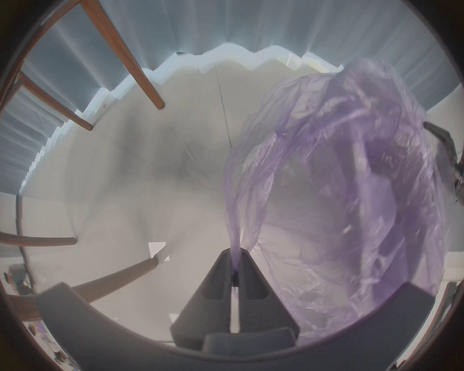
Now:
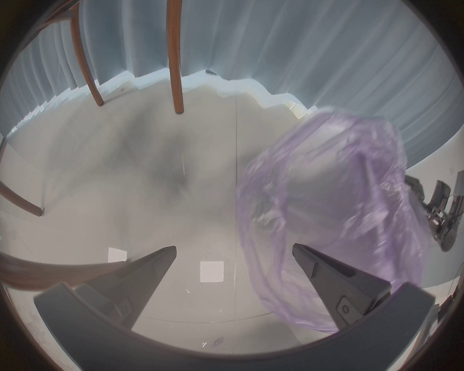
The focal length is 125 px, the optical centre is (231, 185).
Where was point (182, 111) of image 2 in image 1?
[163, 105]
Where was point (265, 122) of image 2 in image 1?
[254, 84]
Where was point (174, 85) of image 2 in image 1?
[144, 86]
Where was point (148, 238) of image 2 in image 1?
[166, 232]
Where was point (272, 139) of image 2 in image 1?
[266, 102]
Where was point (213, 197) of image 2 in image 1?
[214, 181]
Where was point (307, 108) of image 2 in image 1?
[300, 56]
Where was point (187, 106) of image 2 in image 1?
[167, 97]
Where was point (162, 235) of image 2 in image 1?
[177, 227]
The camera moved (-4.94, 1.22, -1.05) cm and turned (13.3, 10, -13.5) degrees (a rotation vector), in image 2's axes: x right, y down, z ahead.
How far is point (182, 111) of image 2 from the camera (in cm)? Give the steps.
Match in image 1: (163, 105)
Lens distortion: too large to triangulate
Depth by eye ~ 33.1 cm
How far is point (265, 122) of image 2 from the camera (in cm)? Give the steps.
Match in image 1: (254, 84)
Lens distortion: too large to triangulate
Depth by eye ~ 41.0 cm
